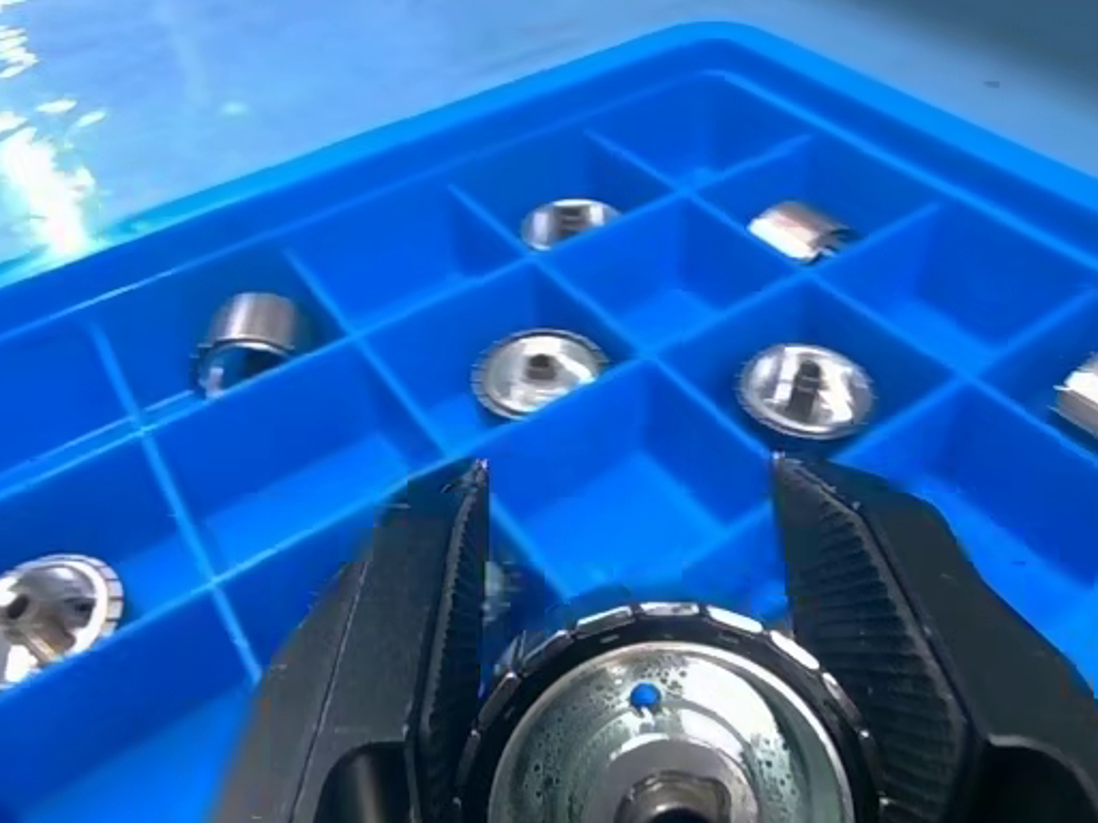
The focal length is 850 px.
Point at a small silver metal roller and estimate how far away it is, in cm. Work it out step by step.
Position in the image: (537, 367)
Opposite edges: (476, 396), (587, 341)
Size in pixels = sqrt((587 - 476)**2 + (396 - 341)**2) = 124 px
Real size ~ 3.3 cm
Depth = focal length * real size / size in pixels = 850 * 3.3 / 124 = 22.6 cm
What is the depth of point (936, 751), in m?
0.062
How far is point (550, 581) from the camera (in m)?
0.147
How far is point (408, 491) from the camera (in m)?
0.087
